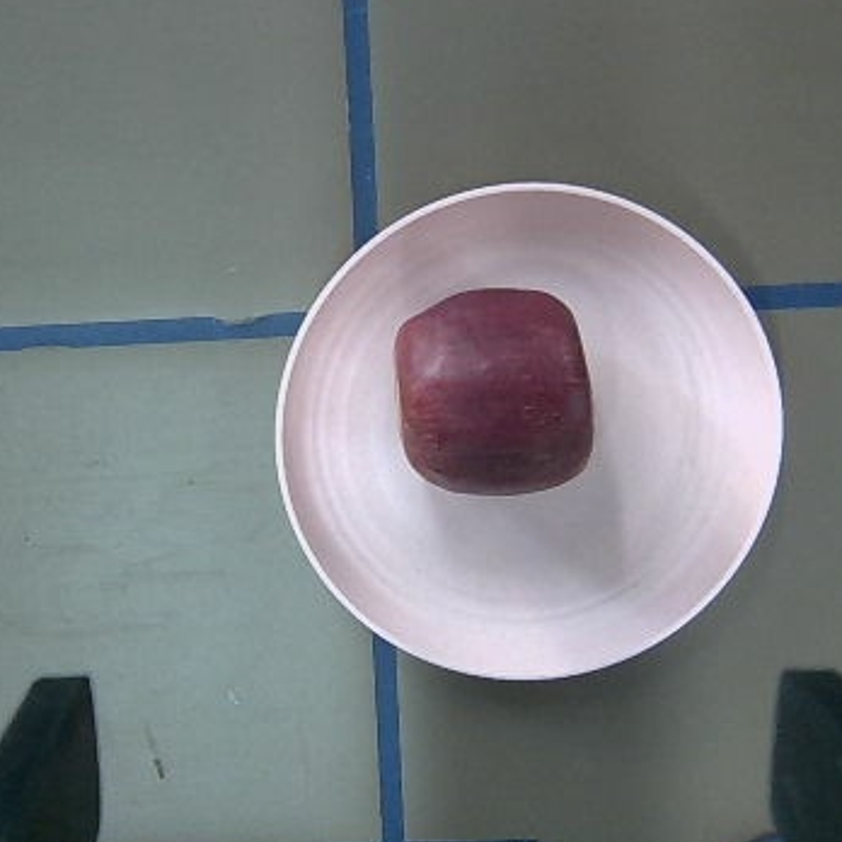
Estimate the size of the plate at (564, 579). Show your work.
Actual size: about 19.7 cm
Opposite edges: (277, 431), (782, 431)
Size in pixels = 782 - 277 = 505 px
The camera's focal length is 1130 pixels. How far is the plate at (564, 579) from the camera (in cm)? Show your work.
Distance from the camera = focal length * actual size / size in pixels = 1130 * 19.7 / 505 = 44.1 cm
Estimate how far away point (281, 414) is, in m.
0.44
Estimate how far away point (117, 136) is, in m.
0.45
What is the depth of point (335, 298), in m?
0.44
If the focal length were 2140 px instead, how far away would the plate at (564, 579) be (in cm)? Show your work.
Distance from the camera = focal length * actual size / size in pixels = 2140 * 19.7 / 505 = 83.5 cm
